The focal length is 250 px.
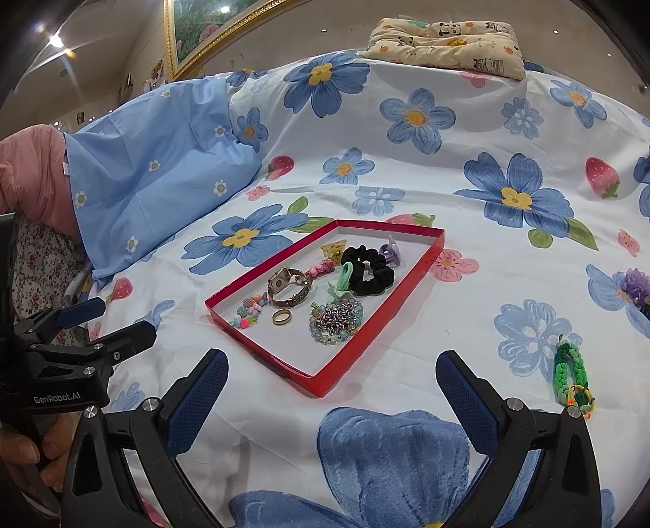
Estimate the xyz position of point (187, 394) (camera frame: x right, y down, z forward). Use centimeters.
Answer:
(-5.1, 4.1, 7.2)

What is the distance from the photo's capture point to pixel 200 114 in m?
0.70

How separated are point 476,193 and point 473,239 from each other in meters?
0.19

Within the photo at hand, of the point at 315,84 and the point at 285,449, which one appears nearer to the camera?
the point at 285,449

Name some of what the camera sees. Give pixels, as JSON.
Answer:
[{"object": "beaded bracelet", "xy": [336, 321]}, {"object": "gold ring", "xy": [282, 316]}, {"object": "cream printed cushion", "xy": [446, 44]}, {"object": "watch", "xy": [291, 288]}, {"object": "black scrunchie", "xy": [372, 275]}, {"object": "purple flower clip", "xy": [633, 284]}]

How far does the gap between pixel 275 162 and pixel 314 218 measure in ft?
1.20

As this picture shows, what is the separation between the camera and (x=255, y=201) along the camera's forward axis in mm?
652

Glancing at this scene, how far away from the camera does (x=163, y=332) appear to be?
0.755ft

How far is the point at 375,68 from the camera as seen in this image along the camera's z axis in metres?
0.46

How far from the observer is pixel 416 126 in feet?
1.60

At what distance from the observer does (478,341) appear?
0.653 ft

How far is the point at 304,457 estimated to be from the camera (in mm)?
131

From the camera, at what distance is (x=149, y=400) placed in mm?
63

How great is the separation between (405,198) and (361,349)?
372 millimetres

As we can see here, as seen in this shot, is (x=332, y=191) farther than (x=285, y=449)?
Yes

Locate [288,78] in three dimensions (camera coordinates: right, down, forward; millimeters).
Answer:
(-126, -610, 576)

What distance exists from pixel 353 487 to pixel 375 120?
26.41 inches

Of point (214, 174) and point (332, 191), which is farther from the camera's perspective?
point (214, 174)
